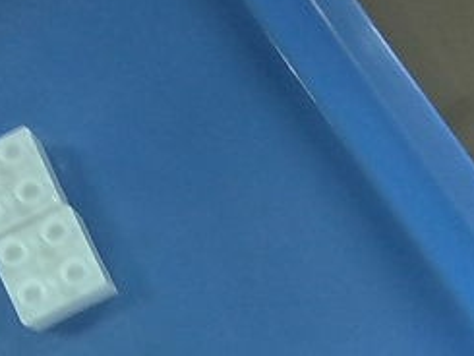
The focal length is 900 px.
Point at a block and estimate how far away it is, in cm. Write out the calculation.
Location: (47, 260)
Edges: (27, 222), (73, 314)
Size in pixels = √((73 − 27)² + (314 − 222)²) = 103 px
True size ≈ 3.5 cm
Distance from the camera = focal length × true size ÷ size in pixels = 900 × 3.5 ÷ 103 = 30.6 cm
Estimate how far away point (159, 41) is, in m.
0.339
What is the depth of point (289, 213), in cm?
32.5
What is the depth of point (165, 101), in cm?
33.5
